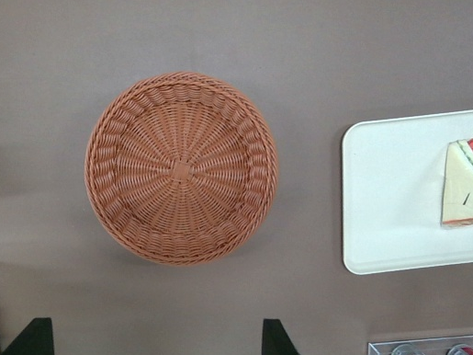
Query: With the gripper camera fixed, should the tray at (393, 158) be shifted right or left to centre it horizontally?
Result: left
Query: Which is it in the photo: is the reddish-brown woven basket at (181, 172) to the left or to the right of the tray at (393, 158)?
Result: left
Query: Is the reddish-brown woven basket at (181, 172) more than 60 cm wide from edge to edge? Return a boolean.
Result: False
